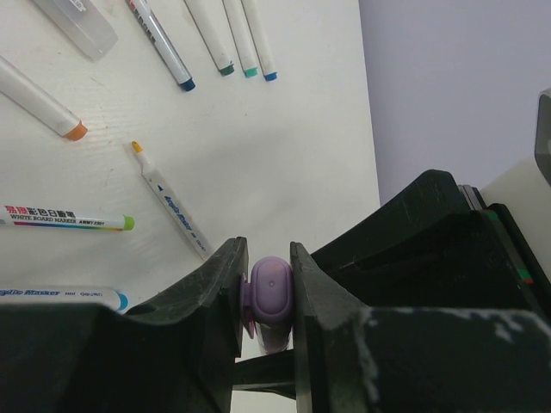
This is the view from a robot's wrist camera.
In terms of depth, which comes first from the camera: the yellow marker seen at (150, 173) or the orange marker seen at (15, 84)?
the orange marker
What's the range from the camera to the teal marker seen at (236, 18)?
293 millimetres
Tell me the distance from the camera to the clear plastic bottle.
177 millimetres
